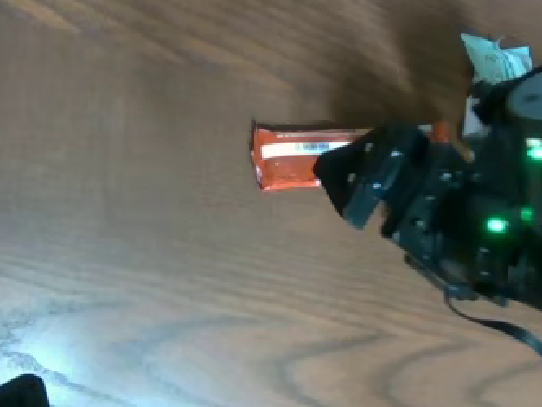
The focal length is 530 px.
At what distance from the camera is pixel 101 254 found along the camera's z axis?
384 mm

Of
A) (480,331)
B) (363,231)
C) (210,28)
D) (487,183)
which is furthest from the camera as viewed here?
(480,331)

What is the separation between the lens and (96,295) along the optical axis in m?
0.382

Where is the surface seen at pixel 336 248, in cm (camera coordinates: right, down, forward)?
(5.4, 3.7, 43.2)

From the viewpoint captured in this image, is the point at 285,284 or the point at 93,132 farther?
the point at 285,284

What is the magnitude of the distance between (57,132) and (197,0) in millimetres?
142

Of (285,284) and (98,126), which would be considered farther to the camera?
(285,284)

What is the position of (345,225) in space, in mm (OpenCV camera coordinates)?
(62, 18, 435)

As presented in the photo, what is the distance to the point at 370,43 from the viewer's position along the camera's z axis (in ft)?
1.455

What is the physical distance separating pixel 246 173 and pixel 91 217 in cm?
11.8

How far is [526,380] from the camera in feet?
1.585

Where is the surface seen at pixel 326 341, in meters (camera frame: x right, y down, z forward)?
(0.046, 0.113, 0.429)

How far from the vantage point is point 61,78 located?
379 mm

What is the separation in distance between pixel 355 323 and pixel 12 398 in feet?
1.217

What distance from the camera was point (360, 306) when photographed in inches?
17.22

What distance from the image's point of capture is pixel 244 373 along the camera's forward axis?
0.410m

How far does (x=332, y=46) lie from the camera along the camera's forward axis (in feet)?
1.426

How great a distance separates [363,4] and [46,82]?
0.841ft

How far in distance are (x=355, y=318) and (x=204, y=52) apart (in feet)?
0.800

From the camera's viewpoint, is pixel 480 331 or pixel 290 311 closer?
pixel 290 311

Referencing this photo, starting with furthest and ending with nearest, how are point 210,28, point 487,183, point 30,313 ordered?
point 210,28, point 30,313, point 487,183

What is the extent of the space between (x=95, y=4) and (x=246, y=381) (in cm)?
30.2

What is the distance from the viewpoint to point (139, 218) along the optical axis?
391 mm
